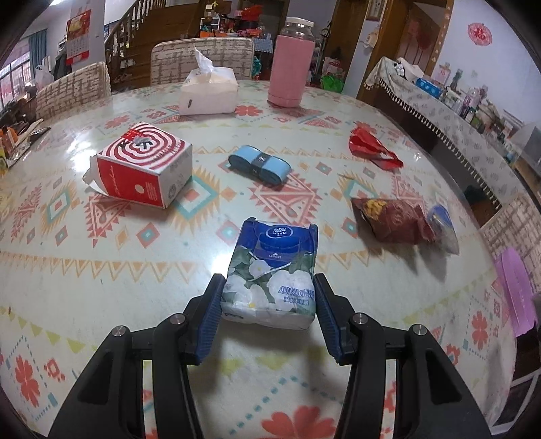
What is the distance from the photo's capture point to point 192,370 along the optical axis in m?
0.101

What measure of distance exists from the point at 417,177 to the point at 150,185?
0.384 metres

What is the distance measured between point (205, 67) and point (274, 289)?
33.9 cm

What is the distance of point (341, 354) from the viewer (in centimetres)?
6.2

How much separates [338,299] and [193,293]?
0.321ft

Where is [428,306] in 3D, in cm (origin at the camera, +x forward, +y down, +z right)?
(14.7, 8.0, 15.6)

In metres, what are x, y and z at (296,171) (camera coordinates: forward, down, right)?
(0.232, -0.061, 0.031)

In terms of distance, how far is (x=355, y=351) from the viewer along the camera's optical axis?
0.204ft

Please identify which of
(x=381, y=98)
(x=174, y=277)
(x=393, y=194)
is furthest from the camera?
(x=381, y=98)

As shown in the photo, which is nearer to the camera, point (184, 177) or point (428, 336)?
point (428, 336)

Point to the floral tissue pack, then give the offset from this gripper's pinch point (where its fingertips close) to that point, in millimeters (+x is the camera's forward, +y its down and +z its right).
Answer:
(271, 270), offset (-17, -9, 2)

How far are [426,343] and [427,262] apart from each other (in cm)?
17.1

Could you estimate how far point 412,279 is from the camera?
0.164 m

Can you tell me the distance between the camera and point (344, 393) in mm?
101

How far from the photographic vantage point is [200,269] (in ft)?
0.479

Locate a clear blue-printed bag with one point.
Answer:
(440, 226)

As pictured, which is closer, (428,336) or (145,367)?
(428,336)

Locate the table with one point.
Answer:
[85, 270]

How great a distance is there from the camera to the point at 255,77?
2045mm

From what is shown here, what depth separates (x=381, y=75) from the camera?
1111 mm
